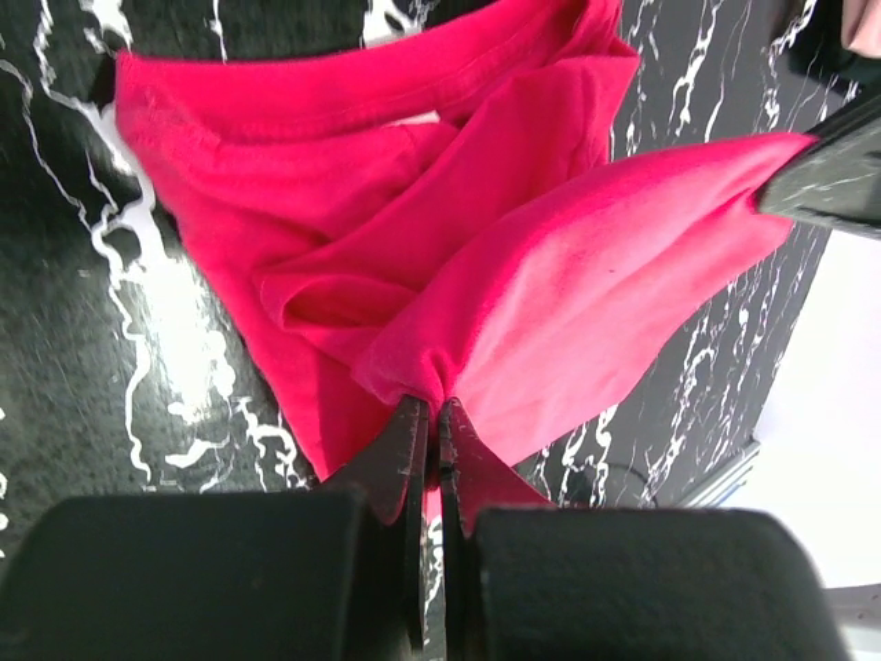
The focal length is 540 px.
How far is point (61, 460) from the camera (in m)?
0.185
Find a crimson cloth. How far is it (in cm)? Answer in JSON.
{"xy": [405, 214], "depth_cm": 20.9}
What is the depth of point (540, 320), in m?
0.169
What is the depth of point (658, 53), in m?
0.298
